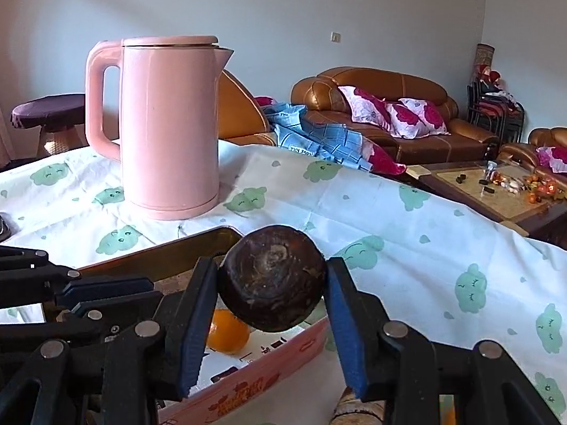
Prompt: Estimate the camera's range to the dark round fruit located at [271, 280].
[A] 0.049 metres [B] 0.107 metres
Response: [B]

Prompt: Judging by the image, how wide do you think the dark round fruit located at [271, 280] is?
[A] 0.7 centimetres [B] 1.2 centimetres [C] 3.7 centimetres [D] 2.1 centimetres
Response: [C]

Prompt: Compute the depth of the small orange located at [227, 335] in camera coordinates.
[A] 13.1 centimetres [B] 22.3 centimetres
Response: [B]

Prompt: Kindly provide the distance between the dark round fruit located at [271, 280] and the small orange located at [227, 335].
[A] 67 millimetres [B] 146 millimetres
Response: [B]

